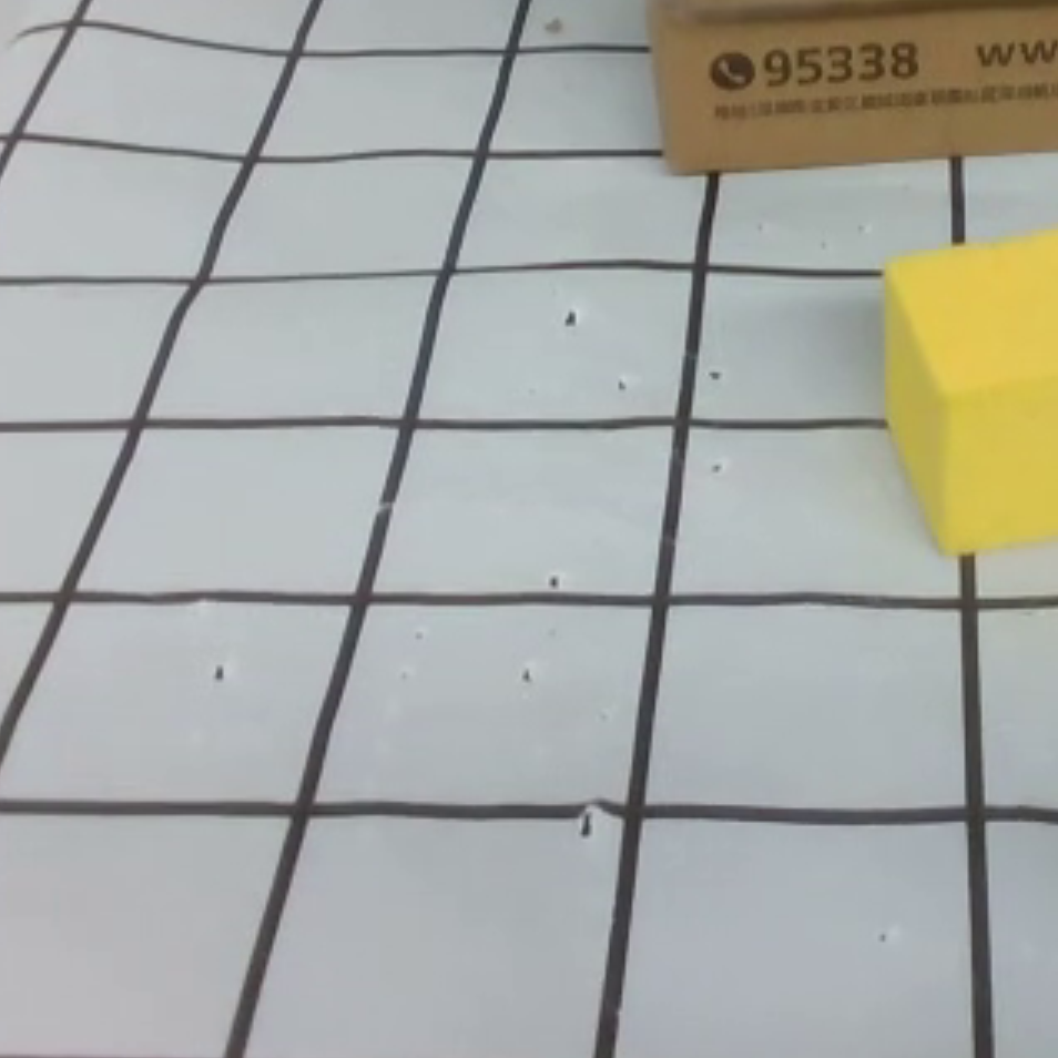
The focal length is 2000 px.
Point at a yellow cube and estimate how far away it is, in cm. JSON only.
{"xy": [1023, 387], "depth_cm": 29.9}
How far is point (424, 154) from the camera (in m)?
0.411
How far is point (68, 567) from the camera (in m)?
0.328
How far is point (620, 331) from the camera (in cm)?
36.5
